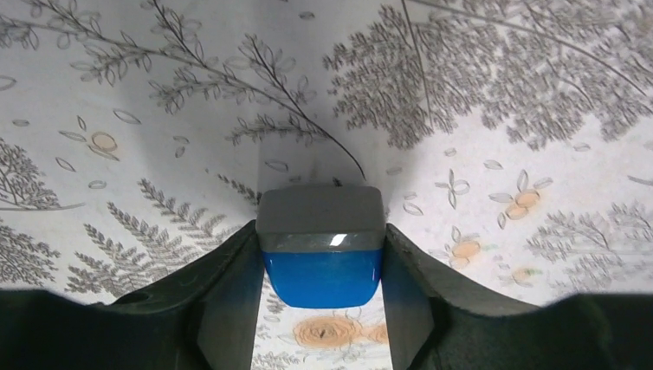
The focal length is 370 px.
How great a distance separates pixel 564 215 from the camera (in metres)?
0.163

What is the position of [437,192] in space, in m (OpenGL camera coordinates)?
(0.045, -0.003, -0.150)

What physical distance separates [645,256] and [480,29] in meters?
0.166

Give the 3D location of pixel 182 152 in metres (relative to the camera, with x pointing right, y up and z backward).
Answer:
(-0.050, 0.011, -0.130)

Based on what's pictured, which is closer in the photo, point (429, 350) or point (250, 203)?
point (429, 350)

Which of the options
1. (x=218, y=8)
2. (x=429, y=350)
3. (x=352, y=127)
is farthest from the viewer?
(x=352, y=127)

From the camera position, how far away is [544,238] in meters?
0.174

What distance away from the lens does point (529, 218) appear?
0.537 feet

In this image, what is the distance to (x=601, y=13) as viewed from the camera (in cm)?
10.6

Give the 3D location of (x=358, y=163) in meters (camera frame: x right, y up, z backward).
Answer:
(0.012, 0.008, -0.137)

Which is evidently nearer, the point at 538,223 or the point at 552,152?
the point at 552,152

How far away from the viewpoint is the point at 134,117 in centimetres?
12.0

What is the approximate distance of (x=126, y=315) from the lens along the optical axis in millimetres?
44

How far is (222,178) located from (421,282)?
8.5 cm

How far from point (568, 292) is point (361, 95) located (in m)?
0.179

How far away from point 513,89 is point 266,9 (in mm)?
82

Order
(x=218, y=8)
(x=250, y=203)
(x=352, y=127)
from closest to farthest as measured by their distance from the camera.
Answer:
(x=218, y=8), (x=352, y=127), (x=250, y=203)

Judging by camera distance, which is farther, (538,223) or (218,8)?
(538,223)

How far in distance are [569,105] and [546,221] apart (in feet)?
0.201

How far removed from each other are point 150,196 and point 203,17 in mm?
73

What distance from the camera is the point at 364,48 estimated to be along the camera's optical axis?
0.357 feet

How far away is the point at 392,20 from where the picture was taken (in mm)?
104

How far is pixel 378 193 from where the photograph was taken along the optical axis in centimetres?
13.3
